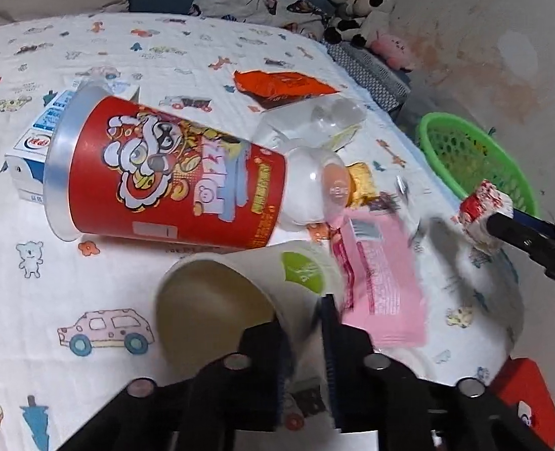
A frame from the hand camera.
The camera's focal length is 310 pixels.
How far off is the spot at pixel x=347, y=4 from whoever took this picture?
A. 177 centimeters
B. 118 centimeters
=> B. 118 centimeters
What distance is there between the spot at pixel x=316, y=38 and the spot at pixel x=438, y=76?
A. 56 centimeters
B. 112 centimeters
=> A. 56 centimeters
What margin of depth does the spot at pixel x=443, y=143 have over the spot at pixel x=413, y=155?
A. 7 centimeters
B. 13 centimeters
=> B. 13 centimeters
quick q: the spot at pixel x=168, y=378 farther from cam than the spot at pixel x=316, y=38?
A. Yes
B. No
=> B. No
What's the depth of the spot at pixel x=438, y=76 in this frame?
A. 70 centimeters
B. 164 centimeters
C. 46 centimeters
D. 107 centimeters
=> D. 107 centimeters
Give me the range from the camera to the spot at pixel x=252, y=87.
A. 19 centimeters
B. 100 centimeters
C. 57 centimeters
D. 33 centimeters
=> D. 33 centimeters
